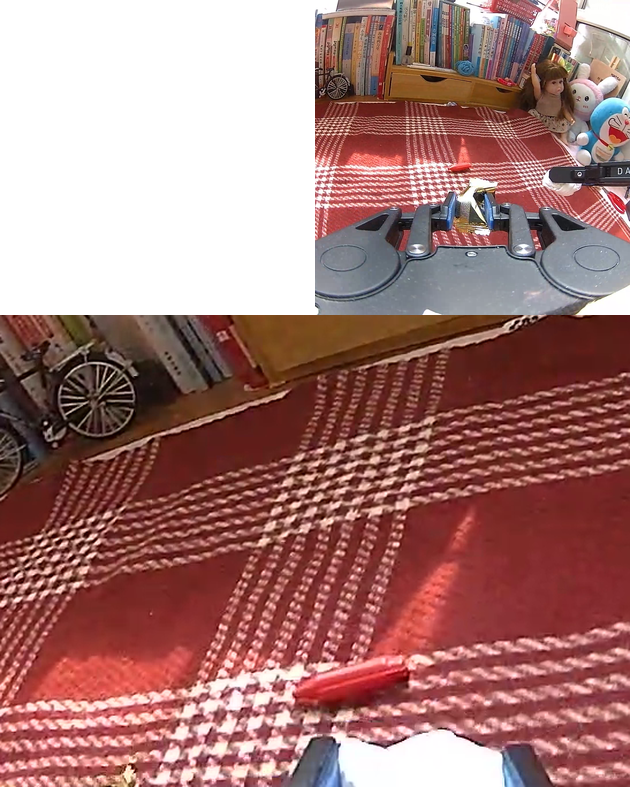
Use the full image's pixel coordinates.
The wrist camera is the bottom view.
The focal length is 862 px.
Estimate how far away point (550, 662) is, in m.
0.30
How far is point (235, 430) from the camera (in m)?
0.52
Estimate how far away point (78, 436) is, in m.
0.65
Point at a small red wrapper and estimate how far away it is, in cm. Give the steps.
Pixel: (355, 681)
Edges: (294, 695), (409, 669)
Apparent span = √((409 − 294)² + (695 − 669)²) = 118 px
Physical span ≈ 4.5 cm
Distance from the camera = focal length × physical span / apparent span = 862 × 4.5 / 118 = 32.9 cm
